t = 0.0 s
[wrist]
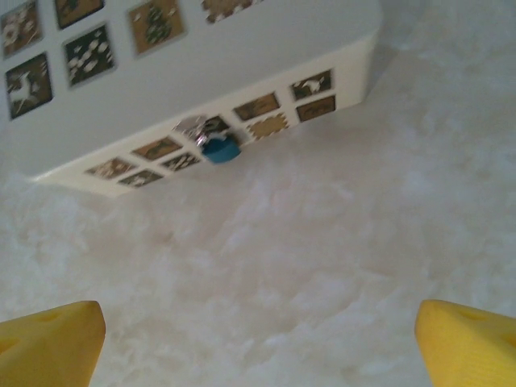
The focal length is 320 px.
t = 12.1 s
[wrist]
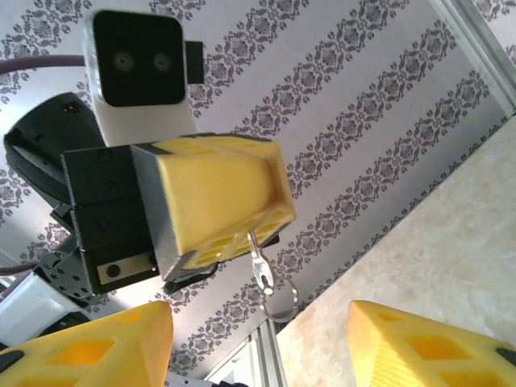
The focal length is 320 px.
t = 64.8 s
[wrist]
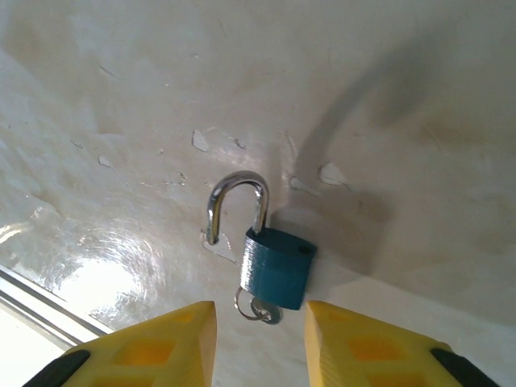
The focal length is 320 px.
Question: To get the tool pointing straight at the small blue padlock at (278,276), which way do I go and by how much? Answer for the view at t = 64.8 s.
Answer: Right 6 millimeters, up 1 millimeter

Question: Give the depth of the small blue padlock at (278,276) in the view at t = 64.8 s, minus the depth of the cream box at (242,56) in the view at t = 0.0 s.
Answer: -69 millimeters

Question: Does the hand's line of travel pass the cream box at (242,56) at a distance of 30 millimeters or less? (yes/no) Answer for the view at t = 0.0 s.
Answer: No

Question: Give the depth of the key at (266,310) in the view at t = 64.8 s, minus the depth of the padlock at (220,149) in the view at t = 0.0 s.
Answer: -98 millimeters

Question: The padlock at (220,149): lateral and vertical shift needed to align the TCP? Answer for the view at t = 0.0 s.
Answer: Left 28 millimeters, up 4 millimeters

